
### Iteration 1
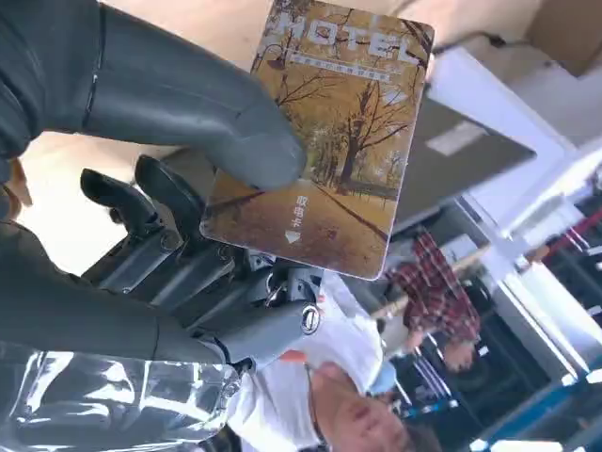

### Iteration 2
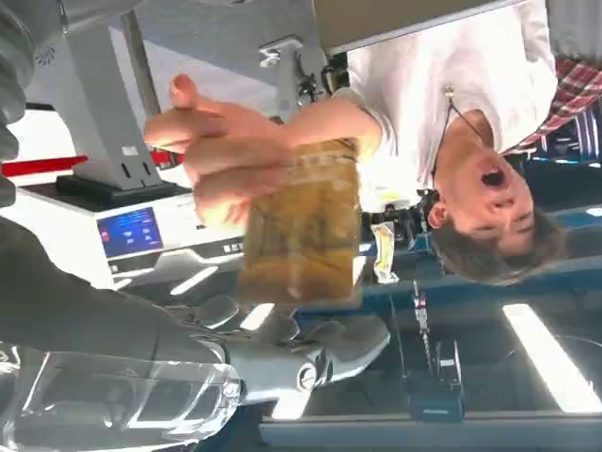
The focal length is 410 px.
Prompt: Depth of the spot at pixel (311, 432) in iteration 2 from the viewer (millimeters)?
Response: about 2430 millimeters

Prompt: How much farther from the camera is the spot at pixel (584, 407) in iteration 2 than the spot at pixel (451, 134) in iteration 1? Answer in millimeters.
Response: 1709 millimeters

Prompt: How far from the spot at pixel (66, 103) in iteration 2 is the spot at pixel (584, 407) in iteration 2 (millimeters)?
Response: about 2735 millimeters

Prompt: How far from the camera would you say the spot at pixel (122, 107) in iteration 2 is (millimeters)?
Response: about 1294 millimeters

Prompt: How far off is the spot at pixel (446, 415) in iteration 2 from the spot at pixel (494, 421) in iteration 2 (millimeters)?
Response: about 296 millimeters

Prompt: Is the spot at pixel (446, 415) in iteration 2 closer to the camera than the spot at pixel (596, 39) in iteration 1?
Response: no

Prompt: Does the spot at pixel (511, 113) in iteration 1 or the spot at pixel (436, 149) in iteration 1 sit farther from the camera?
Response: the spot at pixel (511, 113) in iteration 1

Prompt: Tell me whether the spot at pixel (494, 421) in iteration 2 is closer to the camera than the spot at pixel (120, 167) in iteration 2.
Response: no

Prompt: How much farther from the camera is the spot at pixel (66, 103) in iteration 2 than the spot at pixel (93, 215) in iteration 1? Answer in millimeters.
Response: 723 millimeters

